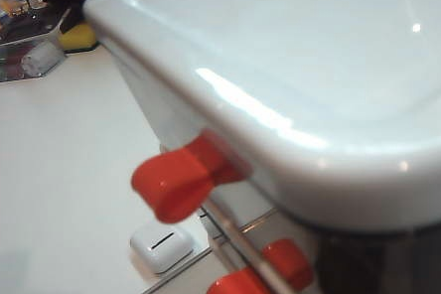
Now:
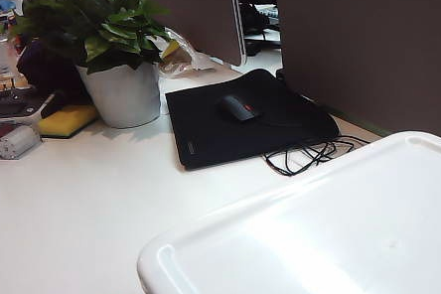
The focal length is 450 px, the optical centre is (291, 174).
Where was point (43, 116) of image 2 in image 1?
[62, 31]
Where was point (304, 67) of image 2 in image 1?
out of view
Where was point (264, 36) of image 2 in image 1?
out of view
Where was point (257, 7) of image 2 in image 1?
out of view
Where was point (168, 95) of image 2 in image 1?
out of view
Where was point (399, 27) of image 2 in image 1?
out of view
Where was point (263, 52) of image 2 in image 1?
out of view
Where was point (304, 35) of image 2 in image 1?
out of view
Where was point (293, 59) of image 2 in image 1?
out of view
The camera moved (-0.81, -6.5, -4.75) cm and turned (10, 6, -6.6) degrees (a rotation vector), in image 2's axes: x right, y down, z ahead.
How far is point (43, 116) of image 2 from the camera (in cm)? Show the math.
In image 1: (62, 31)
Lens distortion: small
Without the rotation = (62, 31) rotated by (-10, -6, 6.6) degrees = (26, 80)
Disparity in y = 80 - 116 = -36 px
Pixels from centre = 80 - 174 = -94 px
Depth = (focal length · move down - pixels from centre · move ahead) / disparity = (450 · (-6.5) - (-94) · (-4.75)) / (-36) = (-2925 - 446.5) / (-36) = -3371.5 / (-36) = 93.7 cm
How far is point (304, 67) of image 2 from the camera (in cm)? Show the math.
In image 1: out of view, so can't triangulate
Depth ≈ 92.1 cm
